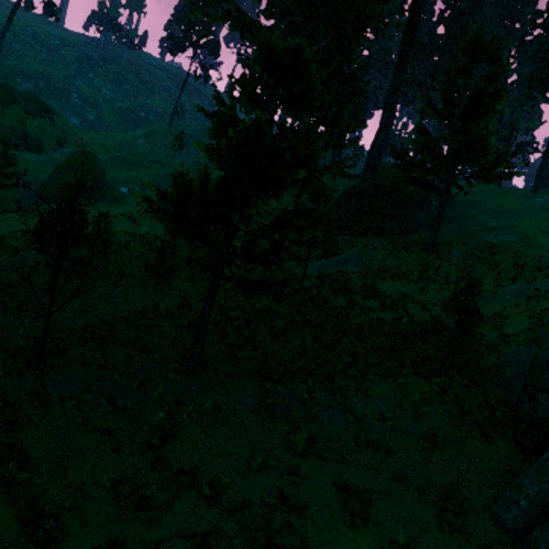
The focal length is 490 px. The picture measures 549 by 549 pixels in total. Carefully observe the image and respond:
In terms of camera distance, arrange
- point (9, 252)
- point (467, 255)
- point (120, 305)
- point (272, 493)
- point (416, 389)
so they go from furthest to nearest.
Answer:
point (467, 255)
point (9, 252)
point (120, 305)
point (416, 389)
point (272, 493)

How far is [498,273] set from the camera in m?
32.4

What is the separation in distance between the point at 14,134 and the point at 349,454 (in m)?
61.5

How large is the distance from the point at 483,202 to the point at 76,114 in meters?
60.6

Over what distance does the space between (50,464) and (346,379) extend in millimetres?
8925

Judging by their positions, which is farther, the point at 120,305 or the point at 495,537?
the point at 120,305

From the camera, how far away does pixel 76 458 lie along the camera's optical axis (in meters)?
13.4

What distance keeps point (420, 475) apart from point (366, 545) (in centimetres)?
344

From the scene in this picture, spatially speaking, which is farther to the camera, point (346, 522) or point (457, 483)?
point (457, 483)

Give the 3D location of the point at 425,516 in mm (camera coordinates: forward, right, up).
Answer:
(11781, 3485, -5417)

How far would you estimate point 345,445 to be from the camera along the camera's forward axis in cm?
1414

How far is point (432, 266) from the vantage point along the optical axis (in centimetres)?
3243

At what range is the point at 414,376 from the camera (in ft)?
55.8

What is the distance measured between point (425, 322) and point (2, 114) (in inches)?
2405

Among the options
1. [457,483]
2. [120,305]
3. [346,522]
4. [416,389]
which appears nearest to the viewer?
[346,522]

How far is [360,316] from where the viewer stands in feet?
73.6

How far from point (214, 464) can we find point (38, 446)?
475cm

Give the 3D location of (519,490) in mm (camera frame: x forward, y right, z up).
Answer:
(12039, 5849, -5033)

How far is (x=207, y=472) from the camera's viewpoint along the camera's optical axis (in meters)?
12.4

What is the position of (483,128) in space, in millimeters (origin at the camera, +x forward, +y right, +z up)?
(29872, 13588, 9581)

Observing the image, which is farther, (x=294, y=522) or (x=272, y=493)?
(x=272, y=493)

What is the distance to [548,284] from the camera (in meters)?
27.4

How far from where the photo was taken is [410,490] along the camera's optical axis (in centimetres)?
1268
